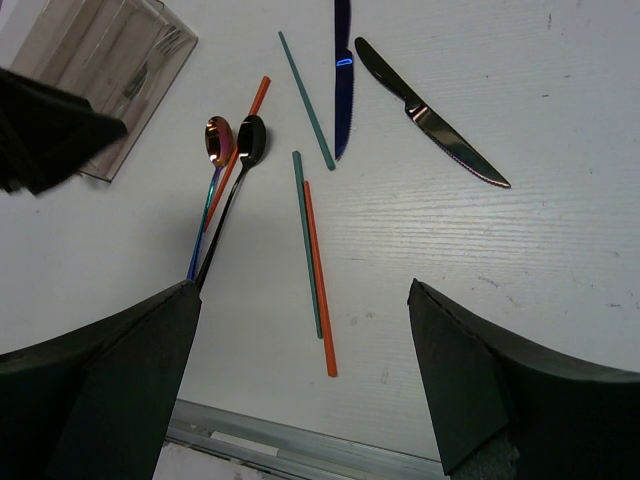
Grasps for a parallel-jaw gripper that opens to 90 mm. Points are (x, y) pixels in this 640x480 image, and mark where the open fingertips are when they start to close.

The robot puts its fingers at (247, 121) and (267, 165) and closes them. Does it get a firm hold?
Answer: Yes

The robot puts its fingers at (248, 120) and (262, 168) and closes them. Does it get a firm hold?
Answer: Yes

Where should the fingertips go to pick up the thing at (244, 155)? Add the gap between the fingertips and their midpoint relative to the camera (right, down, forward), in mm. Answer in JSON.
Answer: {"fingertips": [[251, 175], [260, 113]], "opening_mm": 71, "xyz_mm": [-69, -110, 420]}

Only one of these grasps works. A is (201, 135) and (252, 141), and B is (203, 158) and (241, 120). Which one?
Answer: B

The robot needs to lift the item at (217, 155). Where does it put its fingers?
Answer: [[199, 174], [249, 114]]

